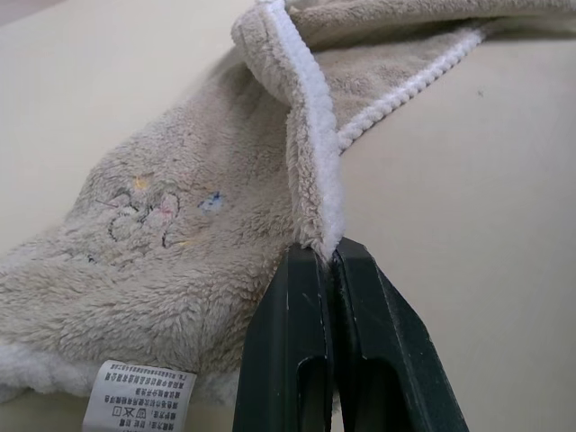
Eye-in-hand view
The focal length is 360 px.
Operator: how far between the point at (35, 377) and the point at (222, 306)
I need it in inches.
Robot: The distance is about 2in.
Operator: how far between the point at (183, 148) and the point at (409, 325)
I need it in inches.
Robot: The distance is about 5in.
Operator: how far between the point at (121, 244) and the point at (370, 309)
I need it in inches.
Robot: The distance is about 4in.
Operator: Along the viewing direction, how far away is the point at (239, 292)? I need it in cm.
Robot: Maybe 9cm.
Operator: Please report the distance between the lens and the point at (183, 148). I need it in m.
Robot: I'd say 0.16m.
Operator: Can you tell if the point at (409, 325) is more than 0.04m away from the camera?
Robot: Yes
